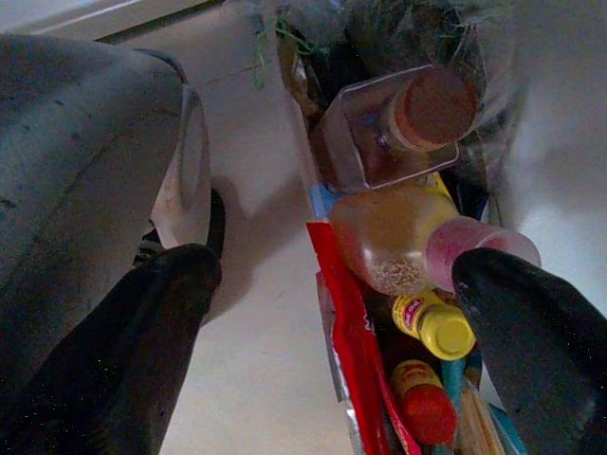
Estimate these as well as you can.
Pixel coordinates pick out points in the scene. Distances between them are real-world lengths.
**Question:** Could you work out the distance between the spot at x=96, y=154 and the spot at x=322, y=130? Roughly is fine. Don't use digits.
**Answer:** one hundred ninety-five millimetres

**Question:** Estimate, in the real 3D scene, the distance from the spot at x=170, y=330 to the spot at x=43, y=325. Roughly is fine. Don't use digits.
**Answer:** thirty millimetres

**Question:** How far does the camera sit from the spot at x=43, y=325? Roughly is fine. Don't use digits.
**Answer:** eighty millimetres

**Question:** Could you check if the spot at x=176, y=254 is closer to the camera than 200 millimetres? Write 1 for yes and 0 for no.
**Answer:** 1

**Question:** Between the spot at x=170, y=330 and the spot at x=96, y=154, what's closest to the camera?
**Answer:** the spot at x=170, y=330

**Question:** Work out how far the spot at x=322, y=130 is from the camera's viewpoint. Roughly is fine. Don't use digits.
**Answer:** two hundred eighty-eight millimetres

**Question:** Looking at this photo, what's the depth of the spot at x=270, y=217? Roughly is fine. Don't use digits.
**Answer:** six hundred ten millimetres

